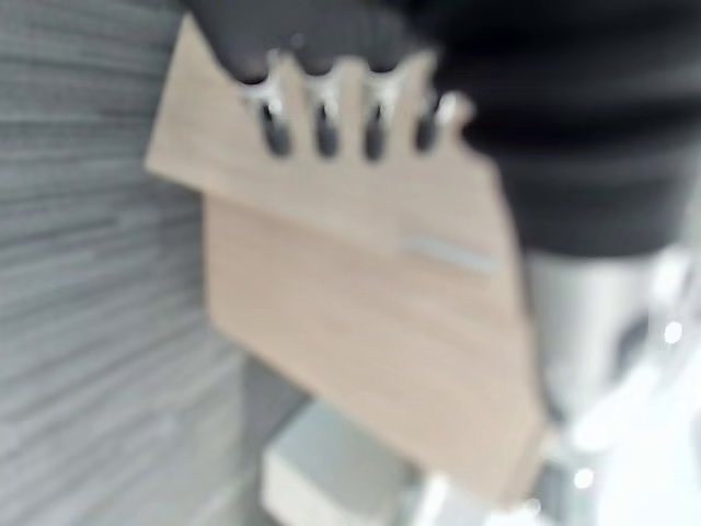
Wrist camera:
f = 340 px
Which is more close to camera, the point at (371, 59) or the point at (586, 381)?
the point at (371, 59)
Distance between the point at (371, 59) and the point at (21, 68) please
around 24.4 inches
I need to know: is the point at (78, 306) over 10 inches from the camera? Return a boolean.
true
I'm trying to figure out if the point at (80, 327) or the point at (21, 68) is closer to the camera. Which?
the point at (21, 68)
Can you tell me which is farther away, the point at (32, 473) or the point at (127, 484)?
the point at (127, 484)
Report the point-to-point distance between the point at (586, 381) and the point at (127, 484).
around 38.5 inches
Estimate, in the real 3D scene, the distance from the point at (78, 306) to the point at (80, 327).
around 1.6 inches
